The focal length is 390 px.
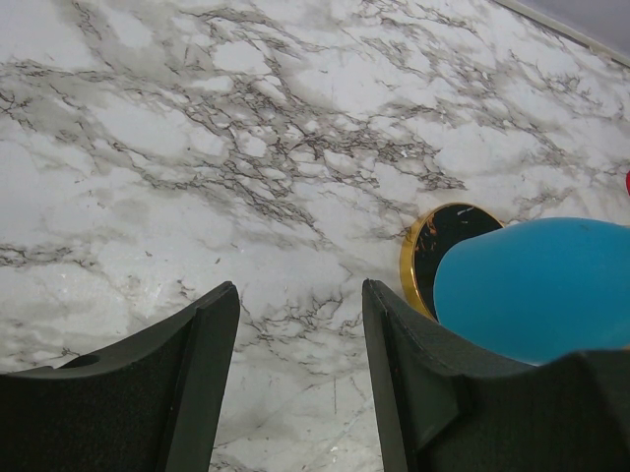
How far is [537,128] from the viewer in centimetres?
53.9

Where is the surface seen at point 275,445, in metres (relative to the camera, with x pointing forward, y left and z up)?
(0.311, 0.035, -0.166)

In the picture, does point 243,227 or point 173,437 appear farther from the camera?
point 243,227

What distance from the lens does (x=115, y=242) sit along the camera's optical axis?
304mm

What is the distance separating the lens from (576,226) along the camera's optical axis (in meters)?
0.194

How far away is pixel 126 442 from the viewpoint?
0.064 m

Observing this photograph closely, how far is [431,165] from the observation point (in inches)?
17.60

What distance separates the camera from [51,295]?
11.01 inches

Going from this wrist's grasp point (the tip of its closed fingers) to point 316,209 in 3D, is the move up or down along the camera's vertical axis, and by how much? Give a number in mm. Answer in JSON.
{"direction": "up", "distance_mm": 49}

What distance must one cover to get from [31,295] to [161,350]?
26.0 centimetres

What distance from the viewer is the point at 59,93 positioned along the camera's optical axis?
315 millimetres

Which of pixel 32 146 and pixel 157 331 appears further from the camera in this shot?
pixel 32 146

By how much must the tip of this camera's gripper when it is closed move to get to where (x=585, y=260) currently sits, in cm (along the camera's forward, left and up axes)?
(2.9, -13.1, 1.0)

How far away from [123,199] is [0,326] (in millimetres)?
122

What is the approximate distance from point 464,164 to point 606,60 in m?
0.433

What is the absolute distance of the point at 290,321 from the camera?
341 mm

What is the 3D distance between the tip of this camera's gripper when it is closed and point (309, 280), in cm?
20.9

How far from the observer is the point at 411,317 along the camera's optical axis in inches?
4.03

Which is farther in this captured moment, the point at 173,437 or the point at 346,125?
the point at 346,125

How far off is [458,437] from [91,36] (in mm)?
414

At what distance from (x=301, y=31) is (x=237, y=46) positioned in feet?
0.264

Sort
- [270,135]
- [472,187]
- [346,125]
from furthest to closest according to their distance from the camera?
1. [472,187]
2. [346,125]
3. [270,135]

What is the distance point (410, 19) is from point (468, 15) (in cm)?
10.9

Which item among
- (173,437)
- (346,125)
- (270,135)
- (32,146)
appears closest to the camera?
(173,437)

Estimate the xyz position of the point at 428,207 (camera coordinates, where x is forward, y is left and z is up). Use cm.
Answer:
(43.0, -12.3, 3.7)

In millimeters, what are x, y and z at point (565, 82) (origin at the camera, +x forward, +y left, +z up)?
(595, -385, 249)

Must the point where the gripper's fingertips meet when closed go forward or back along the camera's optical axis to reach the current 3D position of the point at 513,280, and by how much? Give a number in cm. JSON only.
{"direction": "forward", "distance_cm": 5.0}
